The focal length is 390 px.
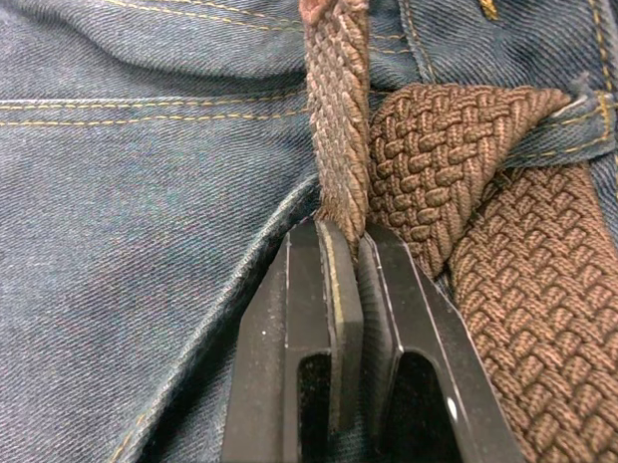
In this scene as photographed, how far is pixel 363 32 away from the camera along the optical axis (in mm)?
64

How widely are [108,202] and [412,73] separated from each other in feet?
0.281

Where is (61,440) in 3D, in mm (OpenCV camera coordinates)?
(-51, 43, 80)

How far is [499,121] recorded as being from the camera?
0.262ft

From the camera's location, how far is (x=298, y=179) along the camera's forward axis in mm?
99

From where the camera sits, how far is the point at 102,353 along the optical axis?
0.086 meters

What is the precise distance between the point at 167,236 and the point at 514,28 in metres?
0.096

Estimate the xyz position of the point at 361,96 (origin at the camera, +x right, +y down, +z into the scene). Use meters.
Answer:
(0.009, -0.023, 0.067)

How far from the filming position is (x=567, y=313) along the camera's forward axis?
7.2cm

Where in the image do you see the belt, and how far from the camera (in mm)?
[336,113], 72 mm

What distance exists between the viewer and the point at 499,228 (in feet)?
0.286

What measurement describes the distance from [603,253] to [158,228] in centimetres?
9.6

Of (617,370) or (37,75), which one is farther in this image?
(37,75)

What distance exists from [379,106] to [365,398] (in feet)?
0.224

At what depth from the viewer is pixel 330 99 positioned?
0.074 meters

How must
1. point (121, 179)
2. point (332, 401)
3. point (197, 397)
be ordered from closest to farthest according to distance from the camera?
point (332, 401) → point (197, 397) → point (121, 179)

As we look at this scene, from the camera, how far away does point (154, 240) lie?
0.092 metres

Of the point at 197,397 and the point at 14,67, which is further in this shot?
the point at 14,67
